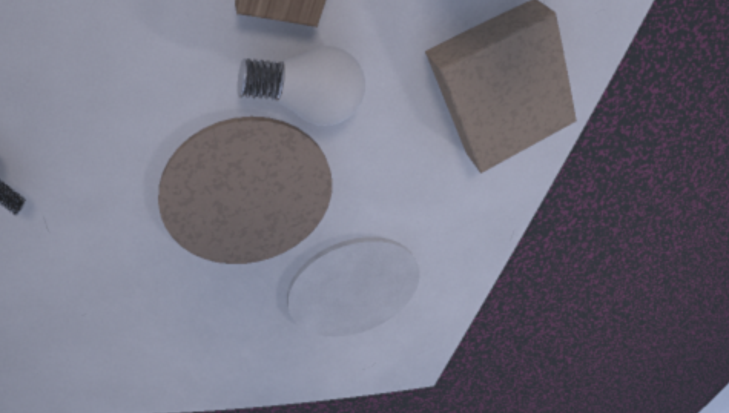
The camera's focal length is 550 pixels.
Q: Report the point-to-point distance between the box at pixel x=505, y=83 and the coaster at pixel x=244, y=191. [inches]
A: approx. 5.5 in
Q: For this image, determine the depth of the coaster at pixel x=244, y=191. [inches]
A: approx. 10.8 in
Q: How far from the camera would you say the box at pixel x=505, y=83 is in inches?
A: approx. 10.1 in
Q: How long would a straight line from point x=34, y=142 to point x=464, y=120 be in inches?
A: approx. 8.2 in
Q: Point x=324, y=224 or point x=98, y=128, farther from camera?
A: point x=324, y=224
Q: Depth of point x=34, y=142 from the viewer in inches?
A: approx. 8.8 in
